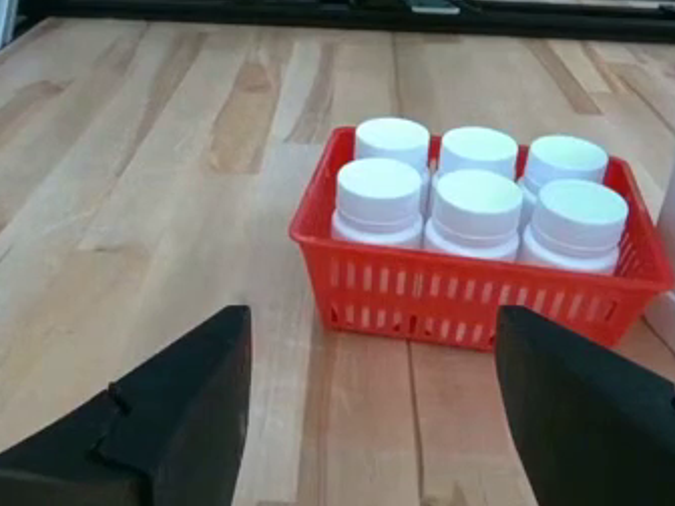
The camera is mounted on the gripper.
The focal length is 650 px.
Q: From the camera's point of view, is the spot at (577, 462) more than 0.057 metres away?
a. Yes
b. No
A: a. Yes
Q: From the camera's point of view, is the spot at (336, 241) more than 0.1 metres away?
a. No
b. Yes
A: b. Yes
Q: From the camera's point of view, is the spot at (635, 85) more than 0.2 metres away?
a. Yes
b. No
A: a. Yes
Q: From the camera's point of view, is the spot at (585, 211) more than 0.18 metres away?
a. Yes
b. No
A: a. Yes
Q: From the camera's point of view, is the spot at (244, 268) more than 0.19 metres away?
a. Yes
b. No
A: a. Yes
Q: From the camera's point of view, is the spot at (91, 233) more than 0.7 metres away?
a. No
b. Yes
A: a. No
